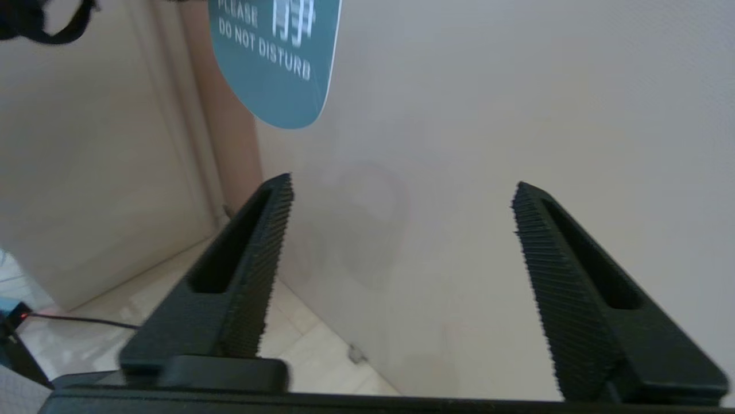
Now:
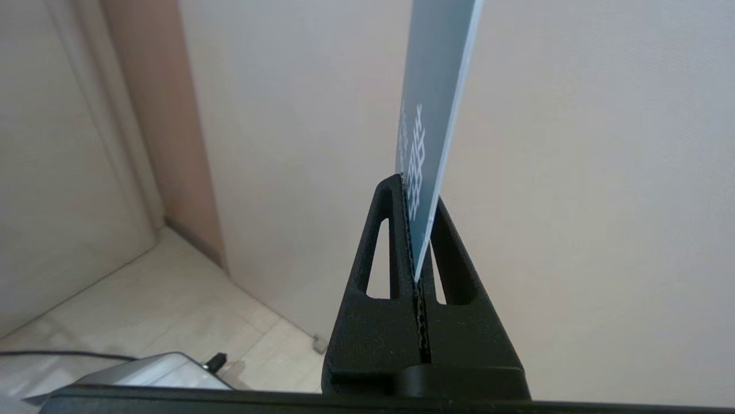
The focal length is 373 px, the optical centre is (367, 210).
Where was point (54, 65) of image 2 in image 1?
[131, 66]
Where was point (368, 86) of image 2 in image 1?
[415, 117]
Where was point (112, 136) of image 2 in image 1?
[179, 131]
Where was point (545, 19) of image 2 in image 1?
[629, 71]
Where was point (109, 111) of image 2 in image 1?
[178, 107]
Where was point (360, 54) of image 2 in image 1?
[409, 83]
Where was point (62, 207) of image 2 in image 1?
[133, 195]
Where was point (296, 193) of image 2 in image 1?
[339, 209]
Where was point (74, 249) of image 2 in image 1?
[143, 233]
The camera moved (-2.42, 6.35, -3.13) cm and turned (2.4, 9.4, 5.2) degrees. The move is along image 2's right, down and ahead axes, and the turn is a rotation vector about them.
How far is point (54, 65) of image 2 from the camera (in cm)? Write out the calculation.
In image 1: (131, 66)
Lens distortion: small
Corrected for the turn = (131, 66) rotated by (-2.4, -9.4, -5.2) degrees = (26, 93)
Shift in x = 26 − 54 = -28 px
Pixels from centre = 26 − 367 = -341 px
Depth = (focal length × move right − pixels from centre × move ahead) / shift = (373 × (-2.42) − (-341) × (-3.13)) / (-28) = (-902.66 − 1067.33) / (-28) = -1969.99 / (-28) = 70.4 cm
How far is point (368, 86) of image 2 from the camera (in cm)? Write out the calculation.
In image 1: (415, 117)
Lens distortion: small
Corrected for the turn = (415, 117) rotated by (-2.4, -9.4, -5.2) degrees = (346, 133)
Shift in y = 133 − 86 = 47 px
Pixels from centre = 133 − 210 = -77 px
Depth = (focal length × move down − pixels from centre × move ahead) / shift = (373 × 6.35 − (-77) × (-3.13)) / 47 = (2368.55 − 241.01) / 47 = 2127.54 / 47 = 45.3 cm
